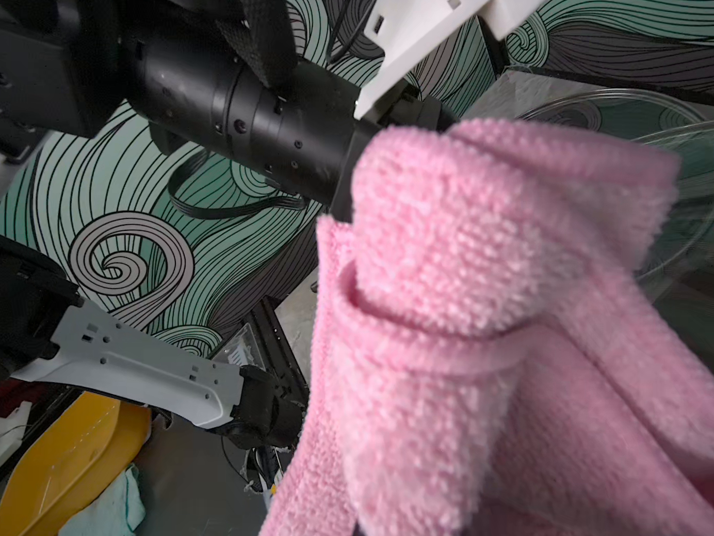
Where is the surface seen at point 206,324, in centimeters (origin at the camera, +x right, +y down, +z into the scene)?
(-31.7, 11.5, 79.6)

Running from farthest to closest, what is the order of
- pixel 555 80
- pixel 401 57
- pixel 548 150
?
1. pixel 555 80
2. pixel 401 57
3. pixel 548 150

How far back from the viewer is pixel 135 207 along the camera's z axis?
63.5 centimetres

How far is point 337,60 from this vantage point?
65.6 centimetres

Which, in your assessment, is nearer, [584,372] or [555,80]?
[584,372]

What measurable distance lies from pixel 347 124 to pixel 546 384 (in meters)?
0.130

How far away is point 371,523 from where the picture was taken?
0.061 metres

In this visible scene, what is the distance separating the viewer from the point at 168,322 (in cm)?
75.6

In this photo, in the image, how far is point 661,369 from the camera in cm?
6.4

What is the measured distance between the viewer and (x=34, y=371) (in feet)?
1.067

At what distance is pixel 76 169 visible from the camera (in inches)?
22.90

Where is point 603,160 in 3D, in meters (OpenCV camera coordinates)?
(0.044, -0.018, 0.057)

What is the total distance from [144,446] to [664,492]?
902mm

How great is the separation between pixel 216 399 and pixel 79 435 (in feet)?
2.439

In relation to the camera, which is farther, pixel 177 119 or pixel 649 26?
pixel 649 26

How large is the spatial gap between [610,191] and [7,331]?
0.398m

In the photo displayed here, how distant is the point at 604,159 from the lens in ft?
0.188

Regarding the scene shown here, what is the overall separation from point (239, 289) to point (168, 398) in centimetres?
40.3

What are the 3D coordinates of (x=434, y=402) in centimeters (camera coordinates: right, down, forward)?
(1.3, 2.1, 5.7)

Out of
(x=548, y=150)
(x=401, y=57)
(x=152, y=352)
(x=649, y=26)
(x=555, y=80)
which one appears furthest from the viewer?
(x=555, y=80)

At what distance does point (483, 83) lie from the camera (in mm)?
807

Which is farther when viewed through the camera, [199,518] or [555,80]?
[555,80]
